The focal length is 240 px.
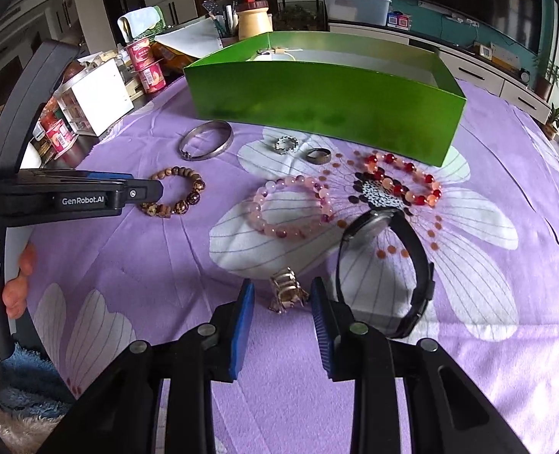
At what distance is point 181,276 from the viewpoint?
5.67 inches

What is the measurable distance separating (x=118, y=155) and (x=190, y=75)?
5.58 inches

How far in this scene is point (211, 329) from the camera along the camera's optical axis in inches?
3.09

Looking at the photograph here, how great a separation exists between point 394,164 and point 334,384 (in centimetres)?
17.7

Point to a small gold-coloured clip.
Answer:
(287,290)

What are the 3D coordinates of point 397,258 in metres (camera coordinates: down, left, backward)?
(0.020, -0.075, -0.136)

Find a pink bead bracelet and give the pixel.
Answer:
(295, 212)

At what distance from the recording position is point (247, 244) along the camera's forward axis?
153 mm

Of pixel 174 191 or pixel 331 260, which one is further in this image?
pixel 174 191

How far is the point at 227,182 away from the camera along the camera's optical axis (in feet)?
0.62

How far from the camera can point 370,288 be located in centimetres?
12.8

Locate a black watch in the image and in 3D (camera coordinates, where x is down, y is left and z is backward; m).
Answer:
(398, 267), at (0.026, -0.074, -0.132)

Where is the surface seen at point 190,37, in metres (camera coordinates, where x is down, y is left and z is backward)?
(-0.425, 0.202, -0.373)

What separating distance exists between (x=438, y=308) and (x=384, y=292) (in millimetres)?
38

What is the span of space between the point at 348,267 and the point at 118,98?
47.6 cm

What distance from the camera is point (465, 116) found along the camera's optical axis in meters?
0.24

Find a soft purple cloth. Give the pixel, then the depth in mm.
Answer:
(153, 267), 150 mm

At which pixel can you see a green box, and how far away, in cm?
(326, 99), 17.8 cm

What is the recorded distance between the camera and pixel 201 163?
8.24 inches

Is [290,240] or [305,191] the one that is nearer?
[290,240]

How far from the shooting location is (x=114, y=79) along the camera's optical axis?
0.29 metres

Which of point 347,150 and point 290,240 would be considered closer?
point 290,240
